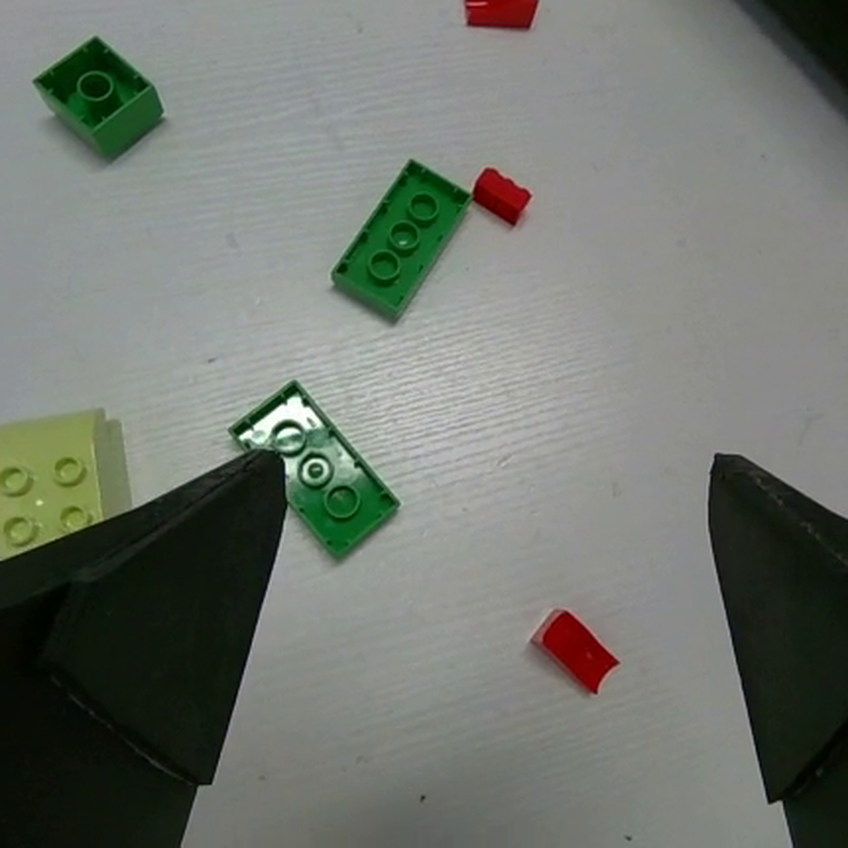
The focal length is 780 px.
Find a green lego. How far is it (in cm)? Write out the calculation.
Location: (335, 492)
Edges: (262, 405), (370, 534)
Size in pixels = √((370 − 262)² + (534 − 405)²) = 168 px
Real size ≈ 6.6 cm
Depth = focal length × real size ÷ size in pixels = 780 × 6.6 ÷ 168 = 30.6 cm
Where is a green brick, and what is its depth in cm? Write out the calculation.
Location: (95, 91)
Edges: (70, 127), (131, 66)
Size in pixels = √((131 − 70)² + (127 − 66)²) = 86 px
Real size ≈ 3.4 cm
Depth = focal length × real size ÷ size in pixels = 780 × 3.4 ÷ 86 = 30.8 cm
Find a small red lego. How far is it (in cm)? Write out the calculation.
Location: (563, 636)
Edges: (545, 622), (604, 674)
Size in pixels = √((604 − 545)² + (674 − 622)²) = 79 px
Real size ≈ 3.1 cm
Depth = focal length × real size ÷ size in pixels = 780 × 3.1 ÷ 79 = 30.6 cm
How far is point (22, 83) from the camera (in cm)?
31.7
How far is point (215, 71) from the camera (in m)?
0.337
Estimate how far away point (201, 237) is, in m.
0.318
